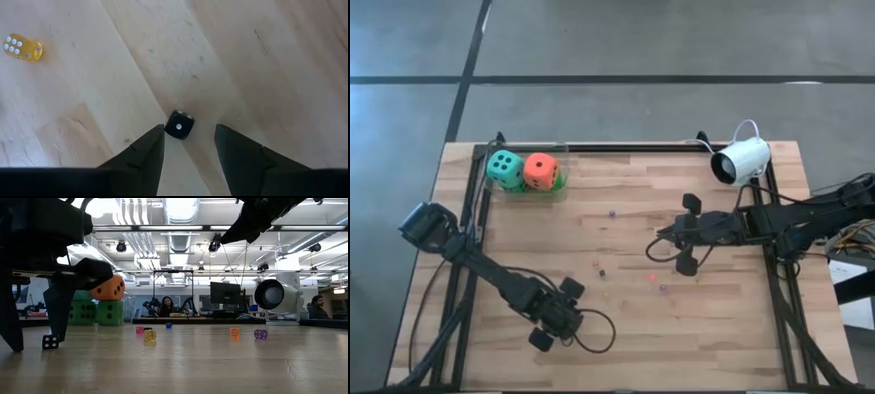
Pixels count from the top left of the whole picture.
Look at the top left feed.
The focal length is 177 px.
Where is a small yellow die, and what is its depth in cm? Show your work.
Position in the image: (22, 48)
Opposite edges: (19, 59), (26, 38)
Apparent span = √((26 − 19)² + (59 − 38)²) = 22 px
Actual span ≈ 1.4 cm
Distance from the camera = focal length × actual span ÷ apparent span = 177 × 1.4 ÷ 22 = 11.3 cm
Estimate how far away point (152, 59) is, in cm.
11.1
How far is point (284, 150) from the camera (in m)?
0.10
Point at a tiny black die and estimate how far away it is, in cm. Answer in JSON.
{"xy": [179, 124], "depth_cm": 10.4}
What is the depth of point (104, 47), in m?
0.11
